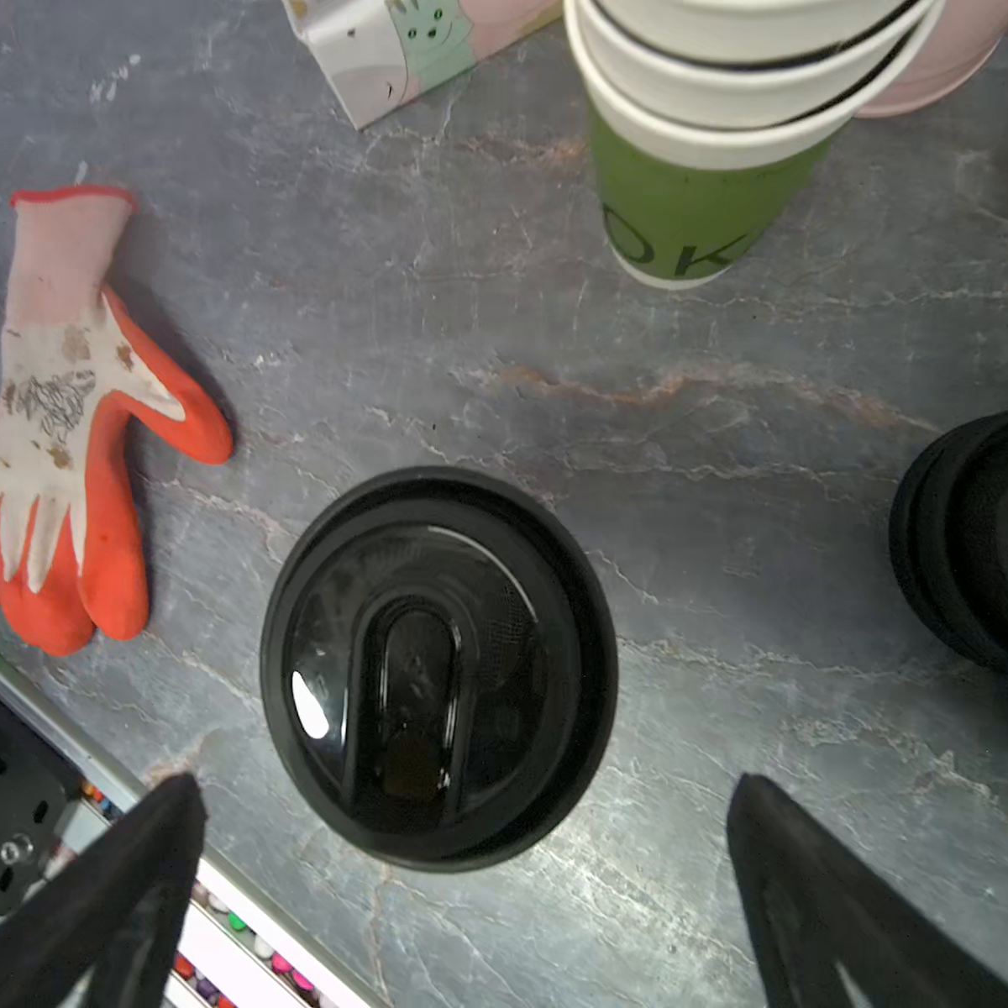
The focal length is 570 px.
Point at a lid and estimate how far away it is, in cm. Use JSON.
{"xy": [440, 645], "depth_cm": 12.1}
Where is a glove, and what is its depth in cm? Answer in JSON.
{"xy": [48, 530], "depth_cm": 27.2}
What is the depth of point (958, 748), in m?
0.203
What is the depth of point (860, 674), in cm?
21.2
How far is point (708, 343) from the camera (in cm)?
23.6
